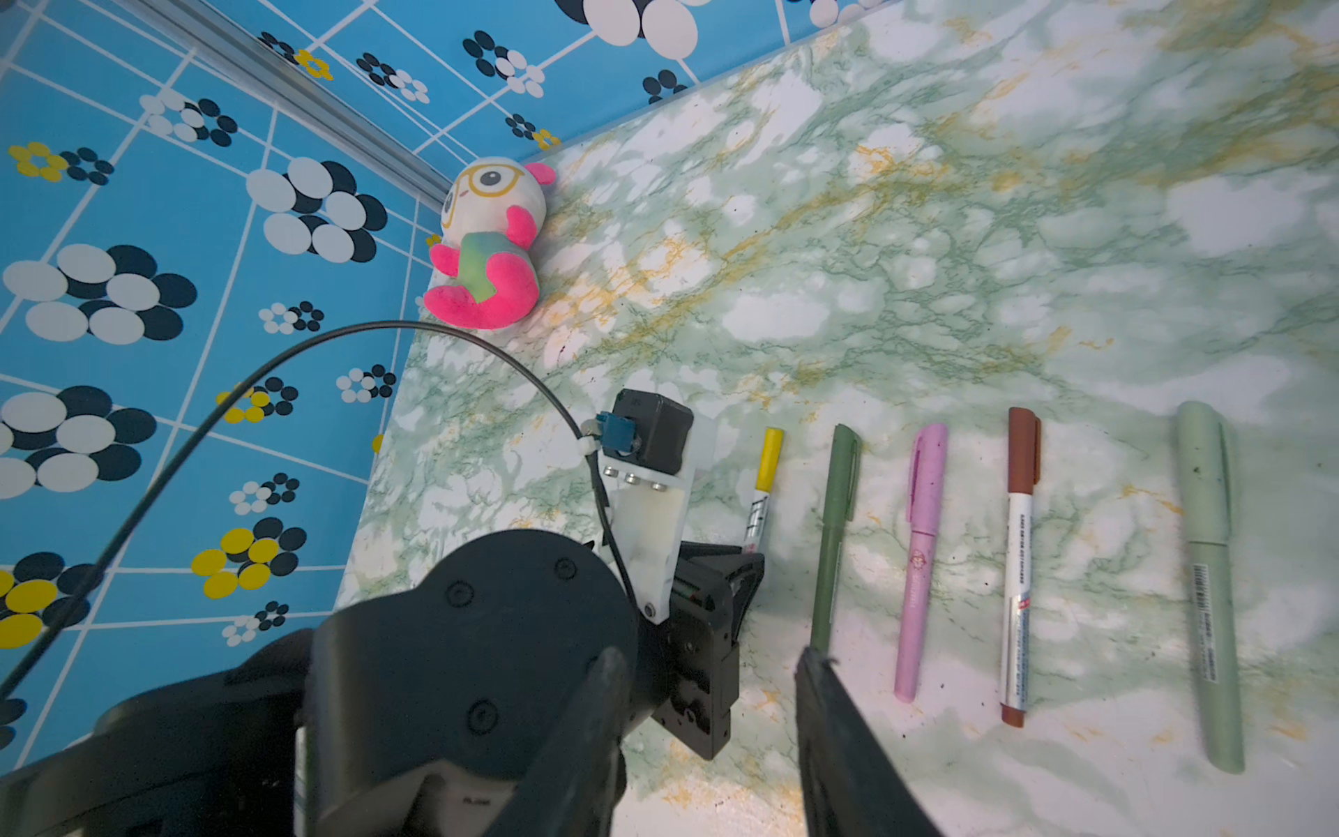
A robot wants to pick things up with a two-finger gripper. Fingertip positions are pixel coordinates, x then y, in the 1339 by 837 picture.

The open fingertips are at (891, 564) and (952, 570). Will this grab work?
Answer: Yes

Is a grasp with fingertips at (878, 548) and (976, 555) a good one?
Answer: Yes

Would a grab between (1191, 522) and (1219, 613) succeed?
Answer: No

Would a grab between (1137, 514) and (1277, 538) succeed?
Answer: Yes

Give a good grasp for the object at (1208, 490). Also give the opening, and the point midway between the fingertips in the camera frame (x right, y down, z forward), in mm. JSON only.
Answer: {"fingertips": [[1152, 565], [1269, 582]], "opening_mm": 35, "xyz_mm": [211, 66, 197]}

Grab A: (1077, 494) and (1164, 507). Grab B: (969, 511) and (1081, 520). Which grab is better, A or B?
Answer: B

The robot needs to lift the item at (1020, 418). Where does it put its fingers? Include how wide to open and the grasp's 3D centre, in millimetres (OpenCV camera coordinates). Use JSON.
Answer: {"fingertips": [[983, 551], [1059, 564]], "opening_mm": 32, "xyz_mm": [154, 70, 232]}

